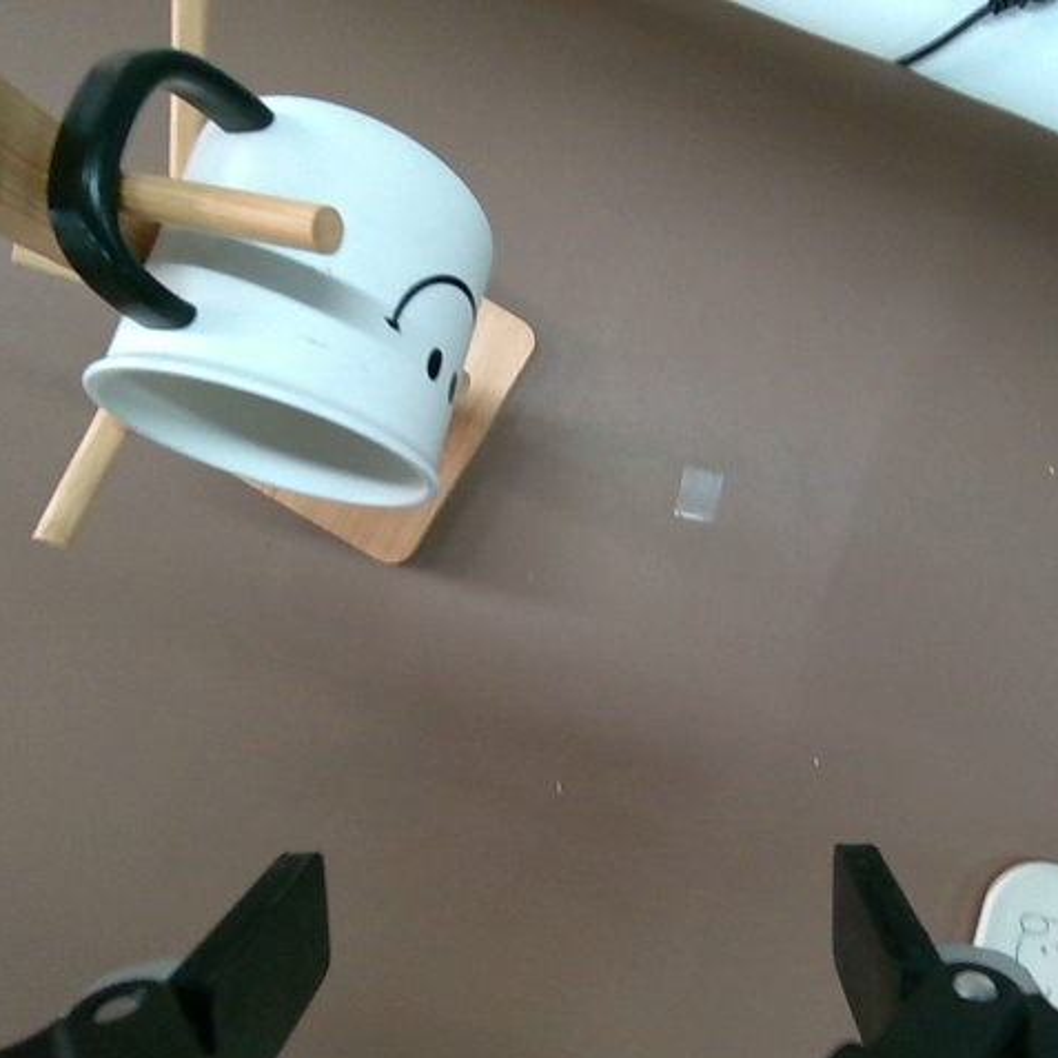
**What's the distance to the cup near (300, 371) from the camera position? I need it in centimeters.**
The depth is 20.5 cm.

**Planning a pinch grasp: is the cup near (300, 371) narrower than the 20 cm finger gap? Write 1 for yes and 0 for no.**
1

**How far away does the small pale scrap near (699, 500) sit from the point where this was shot? I need it in centimeters.**
50.6 cm, roughly.

